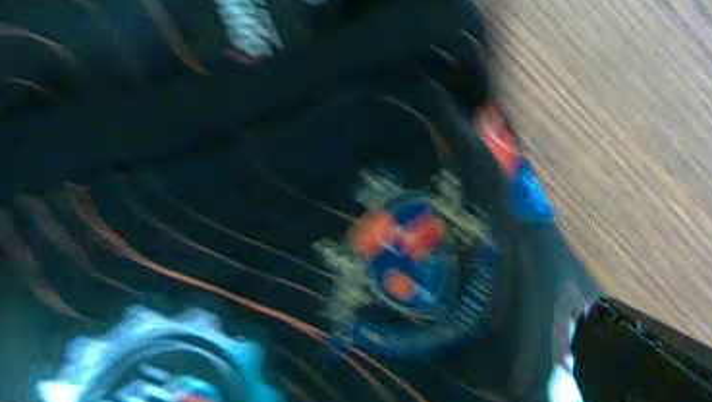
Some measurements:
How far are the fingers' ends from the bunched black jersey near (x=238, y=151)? approximately 60 millimetres
